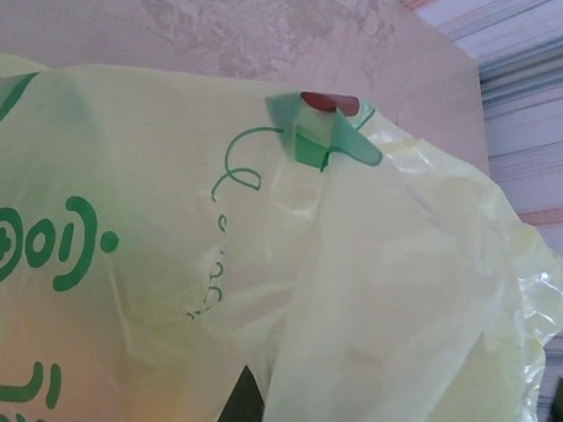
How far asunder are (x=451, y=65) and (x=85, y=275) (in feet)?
2.346

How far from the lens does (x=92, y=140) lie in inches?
6.71

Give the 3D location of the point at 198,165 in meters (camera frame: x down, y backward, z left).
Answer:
(-0.015, -0.160, 0.028)

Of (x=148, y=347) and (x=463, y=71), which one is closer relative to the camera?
(x=148, y=347)

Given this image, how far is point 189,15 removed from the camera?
0.374m

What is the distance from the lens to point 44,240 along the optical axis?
0.553 feet

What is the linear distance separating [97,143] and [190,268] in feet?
0.192

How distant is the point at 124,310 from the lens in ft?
0.517

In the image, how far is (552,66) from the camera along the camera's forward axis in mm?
790

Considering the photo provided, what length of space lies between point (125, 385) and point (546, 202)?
79.0cm

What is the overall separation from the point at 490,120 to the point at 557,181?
0.156 metres

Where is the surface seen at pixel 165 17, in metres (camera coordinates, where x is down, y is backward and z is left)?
(-0.145, -0.356, 0.087)

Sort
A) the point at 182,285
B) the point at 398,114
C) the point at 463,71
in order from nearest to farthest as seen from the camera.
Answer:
the point at 182,285 < the point at 398,114 < the point at 463,71

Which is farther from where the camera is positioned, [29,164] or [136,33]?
[136,33]

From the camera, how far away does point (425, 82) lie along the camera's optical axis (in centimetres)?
66.8

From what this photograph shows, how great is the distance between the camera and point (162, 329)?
15.6 centimetres

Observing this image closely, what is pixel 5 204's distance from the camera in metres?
0.179

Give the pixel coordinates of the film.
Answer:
(120, 235)
